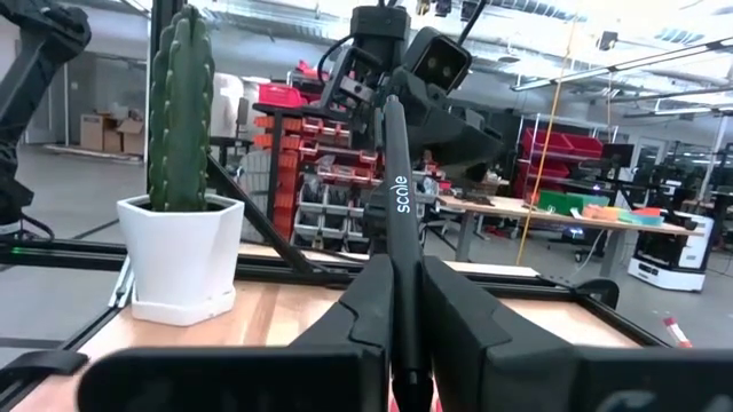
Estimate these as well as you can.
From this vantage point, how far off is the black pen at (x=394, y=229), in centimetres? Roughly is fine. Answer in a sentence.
Relative to the camera, the black pen at (x=394, y=229) sits at a depth of 11 centimeters.
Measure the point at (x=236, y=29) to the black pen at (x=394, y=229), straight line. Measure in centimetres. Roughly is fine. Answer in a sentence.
The 3D distance between the point at (x=236, y=29) and the black pen at (x=394, y=229) comes to 528 centimeters.
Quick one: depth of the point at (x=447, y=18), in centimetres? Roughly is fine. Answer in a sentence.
Measured from the camera, the point at (x=447, y=18) is 444 centimeters away.
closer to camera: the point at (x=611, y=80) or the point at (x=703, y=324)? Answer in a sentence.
Of the point at (x=703, y=324) and the point at (x=611, y=80), the one nearer the lens is the point at (x=703, y=324).
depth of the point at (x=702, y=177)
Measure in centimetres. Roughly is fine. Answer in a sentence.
The range from the camera to the point at (x=702, y=177) is 387 centimeters.
